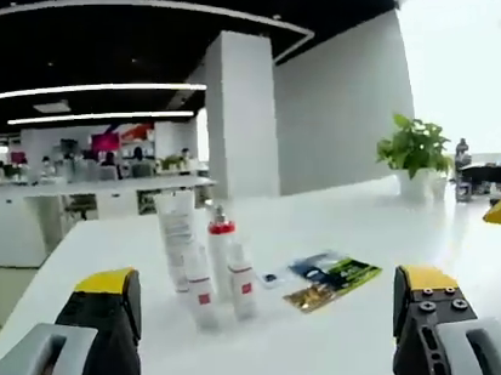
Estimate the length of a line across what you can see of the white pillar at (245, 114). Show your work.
Physical span: about 84.2 cm
Endpoints: (208, 116), (274, 113)
Apparent span = sqrt((274 - 208)^2 + (116 - 113)^2) = 66 px
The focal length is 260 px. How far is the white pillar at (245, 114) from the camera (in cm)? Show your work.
Depth = focal length * physical span / apparent span = 260 * 84.2 / 66 = 331.7 cm
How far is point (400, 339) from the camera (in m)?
0.065
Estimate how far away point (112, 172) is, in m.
3.712
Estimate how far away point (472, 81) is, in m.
1.678
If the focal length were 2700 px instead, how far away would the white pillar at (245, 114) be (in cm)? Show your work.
Depth = focal length * physical span / apparent span = 2700 * 84.2 / 66 = 3444.5 cm
